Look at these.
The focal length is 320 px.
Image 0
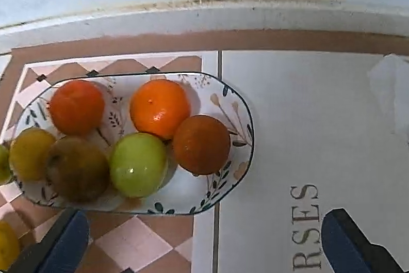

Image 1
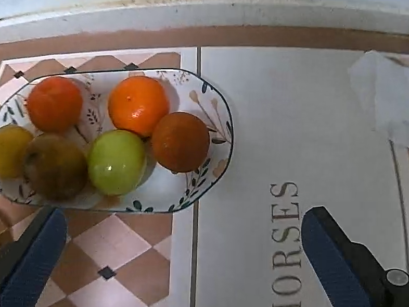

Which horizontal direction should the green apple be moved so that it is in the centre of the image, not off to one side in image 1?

right

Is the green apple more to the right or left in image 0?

left

